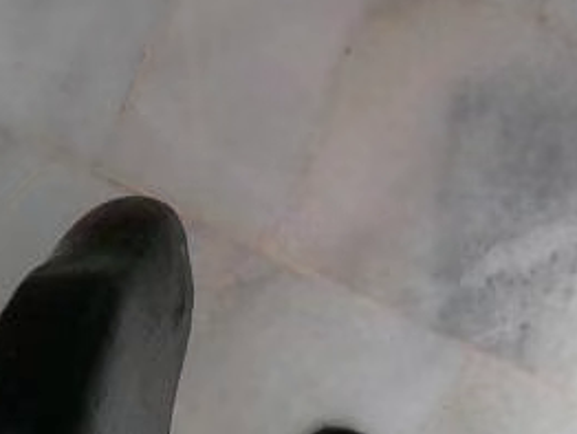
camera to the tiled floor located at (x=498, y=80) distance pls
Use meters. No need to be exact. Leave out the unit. 0.67
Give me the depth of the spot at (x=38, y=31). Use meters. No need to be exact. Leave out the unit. 0.69
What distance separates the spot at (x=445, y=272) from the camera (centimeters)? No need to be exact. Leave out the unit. 66
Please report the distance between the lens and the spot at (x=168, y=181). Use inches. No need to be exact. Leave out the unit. 27
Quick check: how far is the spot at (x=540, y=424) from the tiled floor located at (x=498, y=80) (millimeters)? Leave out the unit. 256
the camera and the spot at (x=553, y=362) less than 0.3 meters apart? No
